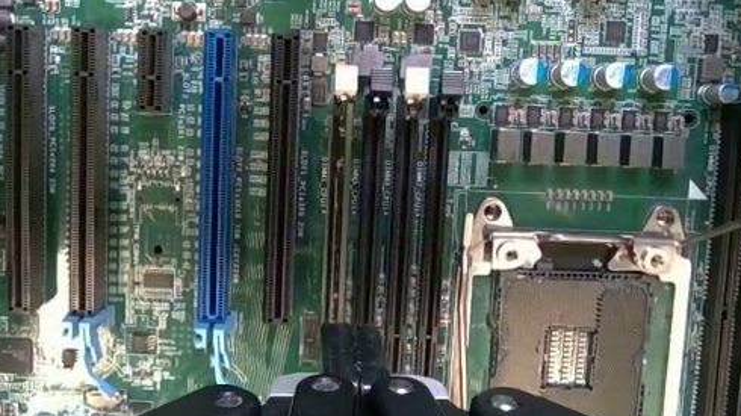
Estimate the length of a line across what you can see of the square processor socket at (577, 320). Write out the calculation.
Physical span ~ 7.2 cm
Endpoints: (469, 316), (688, 326)
Span in the image = sqrt((688 - 469)**2 + (326 - 316)**2) = 219 px
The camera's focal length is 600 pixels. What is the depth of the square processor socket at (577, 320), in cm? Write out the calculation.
Distance from the camera = focal length * physical span / span in the image = 600 * 7.2 / 219 = 19.7 cm
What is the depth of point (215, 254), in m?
0.186
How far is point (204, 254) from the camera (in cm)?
18.7
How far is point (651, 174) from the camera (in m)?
0.190
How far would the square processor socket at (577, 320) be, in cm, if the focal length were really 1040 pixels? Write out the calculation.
Distance from the camera = focal length * physical span / span in the image = 1040 * 7.2 / 219 = 34.2 cm
